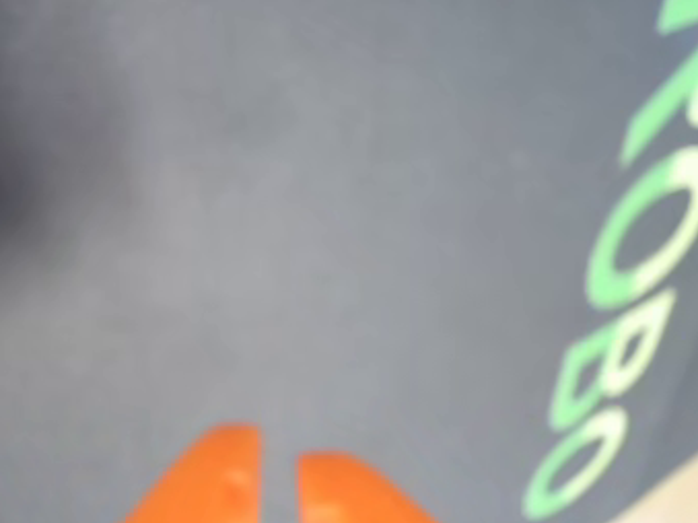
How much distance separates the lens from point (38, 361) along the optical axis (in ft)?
0.396

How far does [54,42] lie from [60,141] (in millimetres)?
21

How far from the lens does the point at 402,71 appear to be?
6.00 inches

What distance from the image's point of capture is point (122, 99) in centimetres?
10.8

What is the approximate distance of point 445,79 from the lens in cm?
16.3

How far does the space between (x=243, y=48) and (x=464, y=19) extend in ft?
0.237

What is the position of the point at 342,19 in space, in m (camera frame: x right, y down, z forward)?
(-0.002, -0.064, 0.134)

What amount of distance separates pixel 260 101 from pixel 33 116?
0.056 metres

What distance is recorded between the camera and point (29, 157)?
100 millimetres

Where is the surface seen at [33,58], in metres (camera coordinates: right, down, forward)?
(-0.065, -0.042, 0.093)

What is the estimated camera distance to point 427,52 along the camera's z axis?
0.507ft

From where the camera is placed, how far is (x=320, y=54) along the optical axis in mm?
134

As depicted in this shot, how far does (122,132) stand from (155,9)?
0.029 metres

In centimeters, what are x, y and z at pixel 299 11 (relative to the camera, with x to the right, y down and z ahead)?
(-1.3, -6.3, 12.5)

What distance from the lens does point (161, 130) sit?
116 millimetres

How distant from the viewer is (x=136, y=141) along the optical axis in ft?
0.371
